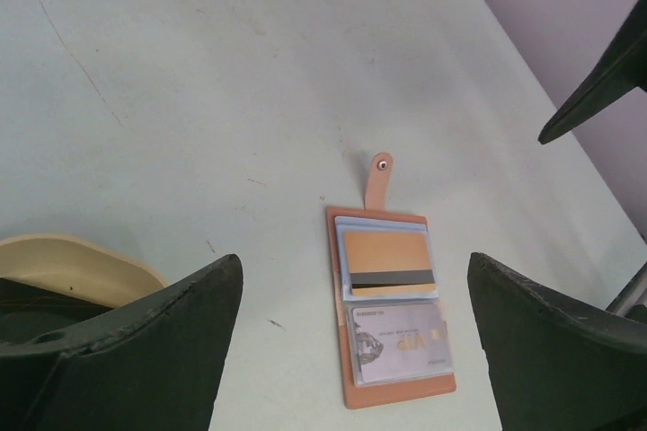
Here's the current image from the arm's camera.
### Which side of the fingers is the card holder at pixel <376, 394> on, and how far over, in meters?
My estimate is 0.015 m to the right.

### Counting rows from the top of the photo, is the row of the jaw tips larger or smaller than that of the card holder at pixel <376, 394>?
The row number is smaller for the jaw tips.

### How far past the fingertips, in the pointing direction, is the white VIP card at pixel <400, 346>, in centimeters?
3.4 cm forward.

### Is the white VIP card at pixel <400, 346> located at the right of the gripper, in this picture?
Yes.

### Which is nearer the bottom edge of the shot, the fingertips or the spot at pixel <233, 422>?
The spot at pixel <233, 422> is closer to the bottom edge than the fingertips.

